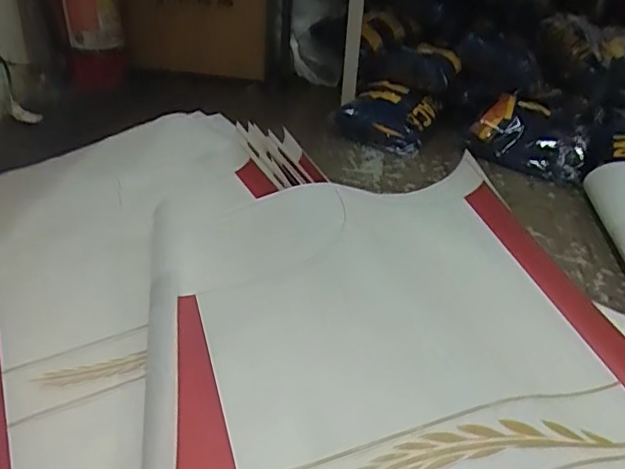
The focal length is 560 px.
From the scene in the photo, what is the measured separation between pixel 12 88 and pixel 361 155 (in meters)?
0.911

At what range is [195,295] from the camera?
2.520 ft

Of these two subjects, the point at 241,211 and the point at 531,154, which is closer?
the point at 241,211

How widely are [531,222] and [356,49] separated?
509mm

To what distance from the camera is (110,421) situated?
1.979 feet

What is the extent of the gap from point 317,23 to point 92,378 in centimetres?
88.5

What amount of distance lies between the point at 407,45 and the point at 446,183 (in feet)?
1.673

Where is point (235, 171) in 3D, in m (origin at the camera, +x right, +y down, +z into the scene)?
(-0.138, -0.114, 1.009)

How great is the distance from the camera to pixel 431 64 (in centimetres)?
114.4

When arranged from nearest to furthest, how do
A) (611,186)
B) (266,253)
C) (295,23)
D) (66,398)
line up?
(66,398)
(266,253)
(611,186)
(295,23)

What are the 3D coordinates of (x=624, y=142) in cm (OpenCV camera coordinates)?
(58.0, -17.2, 104.4)

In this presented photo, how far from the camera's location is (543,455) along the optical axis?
561mm

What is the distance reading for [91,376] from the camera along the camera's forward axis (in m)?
0.654

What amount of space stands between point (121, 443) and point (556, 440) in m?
0.447

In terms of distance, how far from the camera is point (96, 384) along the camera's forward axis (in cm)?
64.4

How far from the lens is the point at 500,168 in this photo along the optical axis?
1087 millimetres

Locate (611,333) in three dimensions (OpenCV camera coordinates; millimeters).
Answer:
(389, 129, 732)

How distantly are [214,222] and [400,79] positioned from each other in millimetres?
557

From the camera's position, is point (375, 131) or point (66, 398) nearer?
point (66, 398)

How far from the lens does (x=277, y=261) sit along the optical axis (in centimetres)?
82.1

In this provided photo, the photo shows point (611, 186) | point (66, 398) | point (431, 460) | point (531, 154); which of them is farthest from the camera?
point (531, 154)

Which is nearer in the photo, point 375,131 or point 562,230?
point 562,230

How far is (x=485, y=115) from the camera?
1.124 meters
